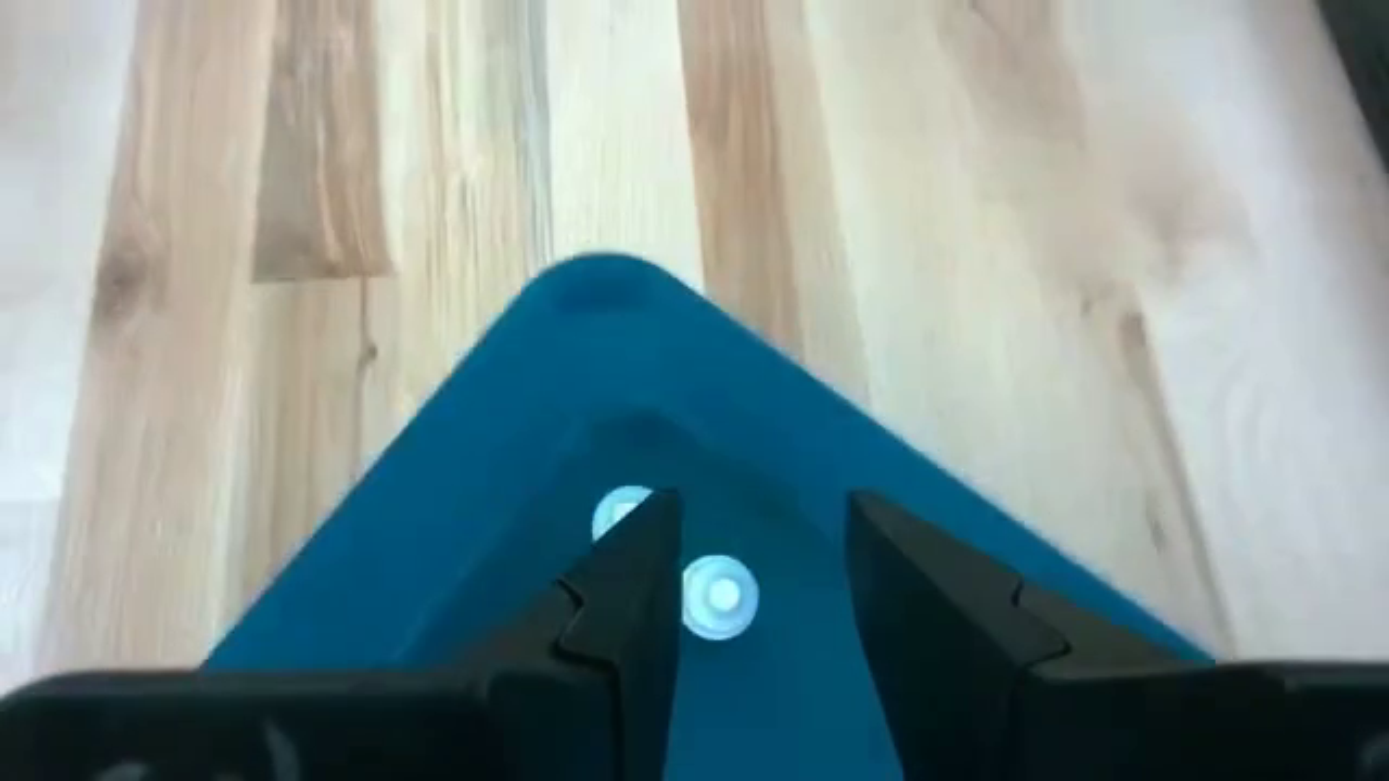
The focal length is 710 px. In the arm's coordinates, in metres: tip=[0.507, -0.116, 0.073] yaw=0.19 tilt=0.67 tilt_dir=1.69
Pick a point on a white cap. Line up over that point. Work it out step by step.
White cap: pixel (721, 584)
Where the gripper would land: (719, 558)
Offset right in the image ≈ -0.003 m
Offset up in the image ≈ -0.009 m
Image right, in the arm's axes = (cos(yaw), sin(yaw)) = (cos(0.19), sin(0.19)) = (0.982, 0.189)
Image up, in the arm's axes = (-sin(yaw), cos(yaw)) = (-0.189, 0.982)
Move = offset right × image right + offset up × image up = -0.003 × (0.982, 0.189) + (-0.009) × (-0.189, 0.982) = (-0.001, -0.009) m
Target = tip + move = (0.507, -0.116) + (-0.001, -0.009) = (0.506, -0.125) m
Distance to move = √((-0.001)² + (-0.009)²) = 0.009 m
Lined up already (within 0.02 m)? 0.009 < 0.02, so yes
